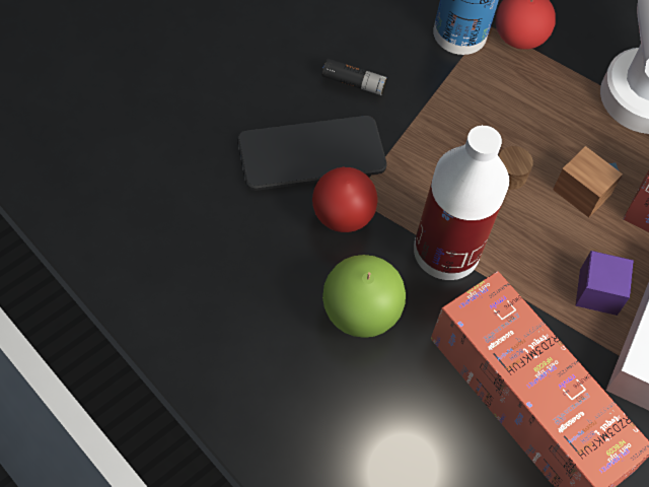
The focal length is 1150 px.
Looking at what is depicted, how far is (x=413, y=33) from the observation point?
133.6cm

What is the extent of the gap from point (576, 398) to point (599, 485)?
0.082 meters

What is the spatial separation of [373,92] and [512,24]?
17.4 centimetres

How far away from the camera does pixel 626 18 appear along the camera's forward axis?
53.95 inches

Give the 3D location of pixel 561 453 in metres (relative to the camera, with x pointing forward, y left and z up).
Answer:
(1.031, -0.212, -0.187)

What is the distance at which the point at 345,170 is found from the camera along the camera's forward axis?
3.812 ft

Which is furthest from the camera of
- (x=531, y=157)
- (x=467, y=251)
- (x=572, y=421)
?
(x=531, y=157)

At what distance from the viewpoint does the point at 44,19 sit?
1307 millimetres

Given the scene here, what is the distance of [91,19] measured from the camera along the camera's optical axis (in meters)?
1.312

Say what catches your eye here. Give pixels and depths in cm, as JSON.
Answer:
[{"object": "block", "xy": [587, 182], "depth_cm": 120.1}, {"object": "ball", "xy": [345, 199], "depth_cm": 114.6}, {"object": "bottle", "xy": [461, 206], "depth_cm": 105.7}]

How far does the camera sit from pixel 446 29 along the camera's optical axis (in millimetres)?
1301

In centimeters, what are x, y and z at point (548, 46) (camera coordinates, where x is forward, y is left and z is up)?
(134.1, -26.0, 22.9)

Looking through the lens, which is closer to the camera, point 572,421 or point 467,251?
point 572,421

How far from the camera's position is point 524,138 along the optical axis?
4.181ft

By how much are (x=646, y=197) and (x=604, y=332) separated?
14.6 cm

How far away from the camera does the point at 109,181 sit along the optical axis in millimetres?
1209

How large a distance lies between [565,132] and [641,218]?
0.136 meters
